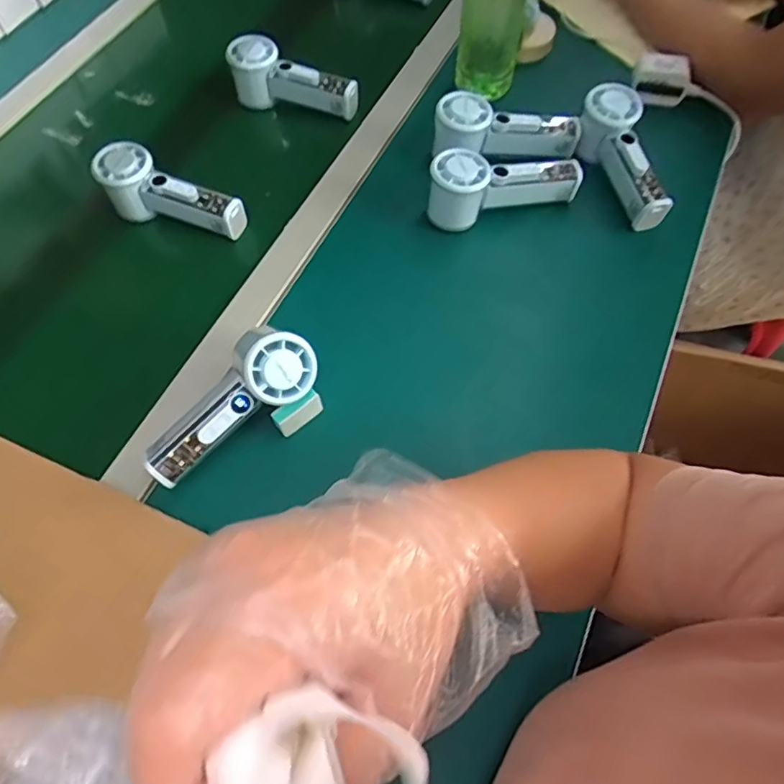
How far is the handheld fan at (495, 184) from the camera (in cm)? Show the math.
Opposite edges: (429, 171), (582, 181)
Actual span ≈ 15.3 cm
Span in the image = √((582 - 429)² + (181 - 171)²) = 153 px
Focal length ≈ 560 px
Distance from the camera = focal length × actual span / span in the image = 560 × 15.3 / 153 = 56.0 cm
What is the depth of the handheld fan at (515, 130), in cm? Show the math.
Opposite edges: (433, 123), (580, 125)
Actual span ≈ 15.6 cm
Span in the image = √((580 - 433)² + (125 - 123)²) = 147 px
Distance from the camera = focal length × actual span / span in the image = 560 × 15.6 / 147 = 59.4 cm
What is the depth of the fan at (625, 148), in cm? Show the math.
Opposite edges: (596, 85), (641, 232)
Actual span ≈ 15.8 cm
Span in the image = √((641 - 596)² + (232 - 85)²) = 154 px
Distance from the camera = focal length × actual span / span in the image = 560 × 15.8 / 154 = 57.5 cm
